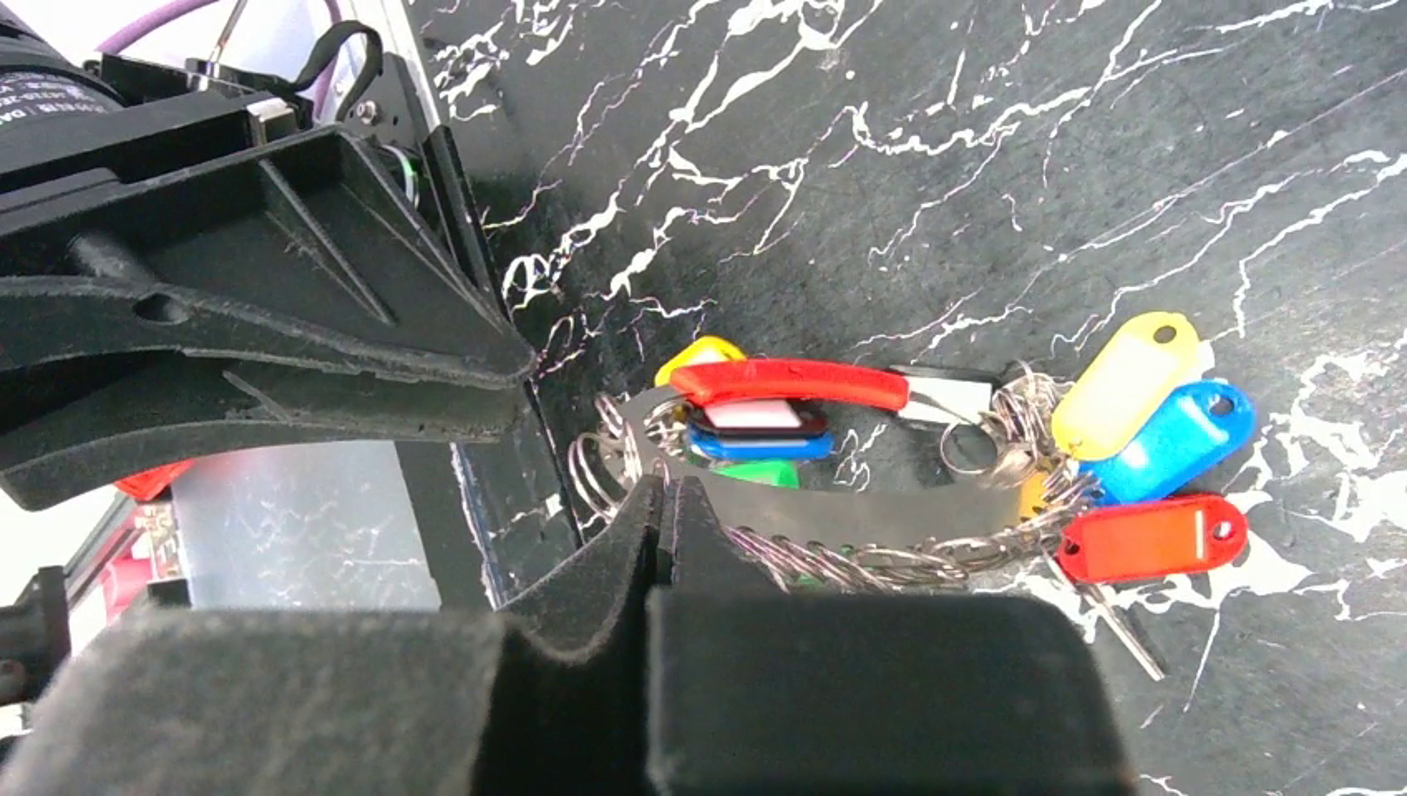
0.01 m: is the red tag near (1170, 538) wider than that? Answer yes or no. yes
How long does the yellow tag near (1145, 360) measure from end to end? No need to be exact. approx. 0.05 m
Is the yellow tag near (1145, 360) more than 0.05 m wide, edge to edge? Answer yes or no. no
